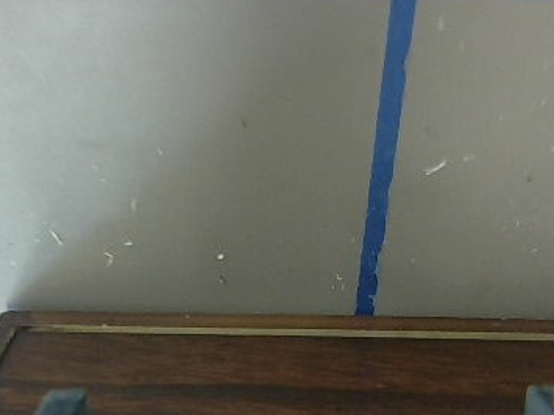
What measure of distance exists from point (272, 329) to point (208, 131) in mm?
98

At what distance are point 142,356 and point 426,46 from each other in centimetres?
17.8

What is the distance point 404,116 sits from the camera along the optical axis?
0.307 meters

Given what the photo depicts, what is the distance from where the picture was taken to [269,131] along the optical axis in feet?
1.020

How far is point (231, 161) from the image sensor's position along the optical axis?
0.317 m

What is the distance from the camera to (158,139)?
313 millimetres

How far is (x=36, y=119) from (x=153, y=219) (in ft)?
0.222

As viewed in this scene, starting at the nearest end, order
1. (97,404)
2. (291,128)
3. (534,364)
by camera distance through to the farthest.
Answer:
(97,404), (291,128), (534,364)

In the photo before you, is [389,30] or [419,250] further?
[419,250]

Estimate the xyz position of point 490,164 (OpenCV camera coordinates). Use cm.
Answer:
(9.2, -1.8, 31.6)

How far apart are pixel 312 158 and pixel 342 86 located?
0.034 meters

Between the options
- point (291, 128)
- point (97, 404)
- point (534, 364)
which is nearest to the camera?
point (97, 404)

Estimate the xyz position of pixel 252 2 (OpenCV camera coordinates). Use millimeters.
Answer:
(-10, -81, 287)

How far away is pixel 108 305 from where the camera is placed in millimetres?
351

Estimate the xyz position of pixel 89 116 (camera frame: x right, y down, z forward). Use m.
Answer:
(-0.080, -0.039, 0.309)

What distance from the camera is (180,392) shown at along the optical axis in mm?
298

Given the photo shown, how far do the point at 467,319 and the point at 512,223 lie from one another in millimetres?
54

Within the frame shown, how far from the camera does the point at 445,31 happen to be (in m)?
0.291

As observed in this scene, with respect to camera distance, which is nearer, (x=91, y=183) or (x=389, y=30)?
(x=389, y=30)

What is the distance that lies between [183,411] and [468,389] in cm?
12.5

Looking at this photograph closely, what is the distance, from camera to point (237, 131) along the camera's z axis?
0.311 metres

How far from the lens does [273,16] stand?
0.289m
